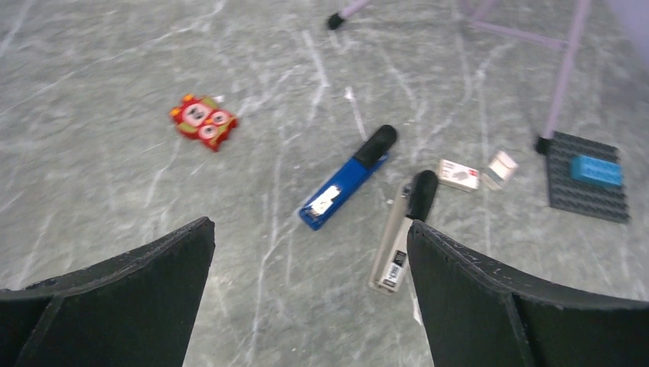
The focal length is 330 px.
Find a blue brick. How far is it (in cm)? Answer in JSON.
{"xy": [593, 171], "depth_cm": 47.2}
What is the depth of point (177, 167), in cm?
39.1
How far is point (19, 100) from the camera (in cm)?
38.0
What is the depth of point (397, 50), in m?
0.52
